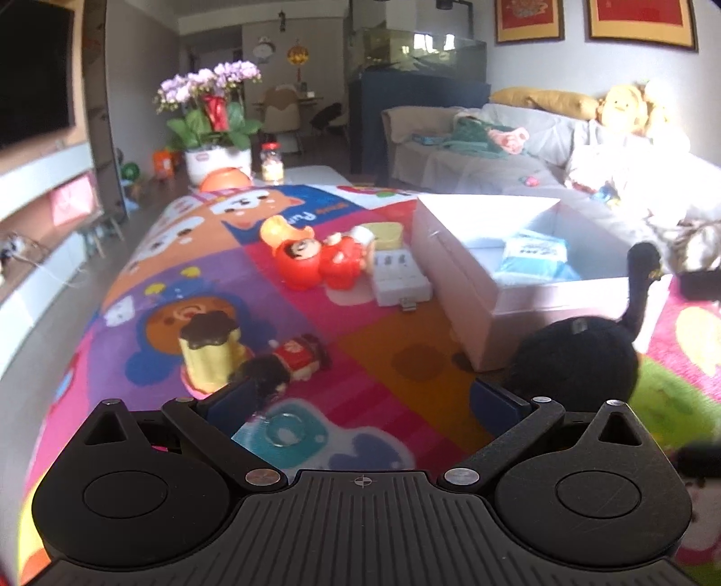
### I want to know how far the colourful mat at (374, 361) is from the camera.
23.2 cm

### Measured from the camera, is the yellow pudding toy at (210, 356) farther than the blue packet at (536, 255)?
no

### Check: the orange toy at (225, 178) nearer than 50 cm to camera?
no

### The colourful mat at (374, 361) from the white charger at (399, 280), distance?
9.2 cm

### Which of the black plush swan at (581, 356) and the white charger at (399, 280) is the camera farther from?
the white charger

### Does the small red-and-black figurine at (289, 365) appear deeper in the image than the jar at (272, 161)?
no

